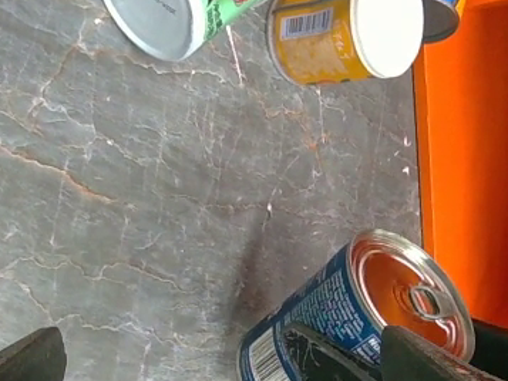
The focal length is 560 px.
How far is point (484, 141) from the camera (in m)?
0.56
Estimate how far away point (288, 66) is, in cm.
35.4
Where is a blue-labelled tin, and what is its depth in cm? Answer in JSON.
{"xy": [382, 282], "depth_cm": 27.6}
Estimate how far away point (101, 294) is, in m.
0.29
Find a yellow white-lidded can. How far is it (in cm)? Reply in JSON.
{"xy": [350, 26], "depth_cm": 30.7}
